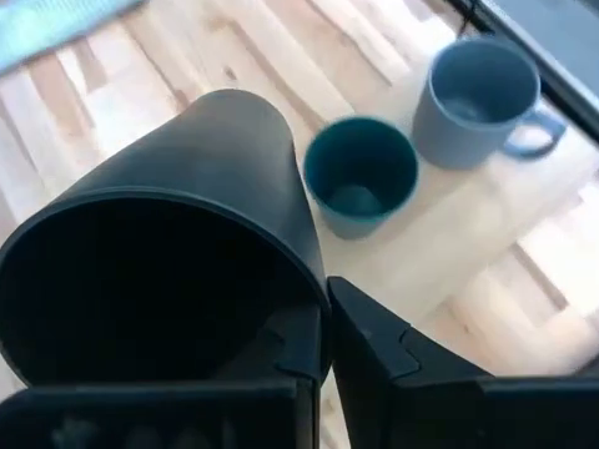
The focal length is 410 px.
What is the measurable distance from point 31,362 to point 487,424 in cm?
10.2

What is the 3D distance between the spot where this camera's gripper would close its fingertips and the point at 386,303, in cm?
27.4

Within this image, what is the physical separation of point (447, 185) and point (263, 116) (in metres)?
0.28

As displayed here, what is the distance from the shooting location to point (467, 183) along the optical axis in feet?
1.30

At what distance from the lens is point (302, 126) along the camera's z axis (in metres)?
0.47

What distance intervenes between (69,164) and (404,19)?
1.473ft

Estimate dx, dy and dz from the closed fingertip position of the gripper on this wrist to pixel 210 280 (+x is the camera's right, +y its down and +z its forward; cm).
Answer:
(-4.4, 0.4, 5.1)

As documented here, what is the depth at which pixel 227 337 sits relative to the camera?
0.462 feet

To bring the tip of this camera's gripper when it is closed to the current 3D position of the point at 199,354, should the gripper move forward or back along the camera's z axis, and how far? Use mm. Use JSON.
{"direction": "forward", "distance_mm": 24}

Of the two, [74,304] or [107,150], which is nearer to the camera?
[74,304]

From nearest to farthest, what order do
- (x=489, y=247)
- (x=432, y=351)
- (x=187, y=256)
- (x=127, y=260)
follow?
(x=432, y=351), (x=127, y=260), (x=187, y=256), (x=489, y=247)

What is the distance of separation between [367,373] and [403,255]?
31.9 cm

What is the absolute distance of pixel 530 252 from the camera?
0.42 meters

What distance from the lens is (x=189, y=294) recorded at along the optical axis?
152 mm

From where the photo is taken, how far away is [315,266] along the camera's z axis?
0.301ft

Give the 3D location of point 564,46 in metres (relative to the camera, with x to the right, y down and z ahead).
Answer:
(0.946, -0.635, 1.444)

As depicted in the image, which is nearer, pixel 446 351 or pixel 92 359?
pixel 446 351

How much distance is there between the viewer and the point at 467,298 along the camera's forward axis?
16.08 inches

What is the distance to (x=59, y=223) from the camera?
0.350 ft

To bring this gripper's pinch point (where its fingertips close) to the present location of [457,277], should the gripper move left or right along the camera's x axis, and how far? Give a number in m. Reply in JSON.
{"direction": "right", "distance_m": 0.134}

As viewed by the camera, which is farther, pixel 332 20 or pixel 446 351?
pixel 332 20

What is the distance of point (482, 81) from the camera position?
0.37m

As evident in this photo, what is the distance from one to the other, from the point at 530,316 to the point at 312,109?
320mm

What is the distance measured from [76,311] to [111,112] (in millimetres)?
448

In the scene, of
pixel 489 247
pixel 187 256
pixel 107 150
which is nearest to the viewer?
pixel 187 256

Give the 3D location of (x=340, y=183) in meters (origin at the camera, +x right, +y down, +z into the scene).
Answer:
(0.039, -0.039, 0.391)

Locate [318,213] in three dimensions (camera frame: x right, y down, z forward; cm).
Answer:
(1.9, -1.1, 39.9)
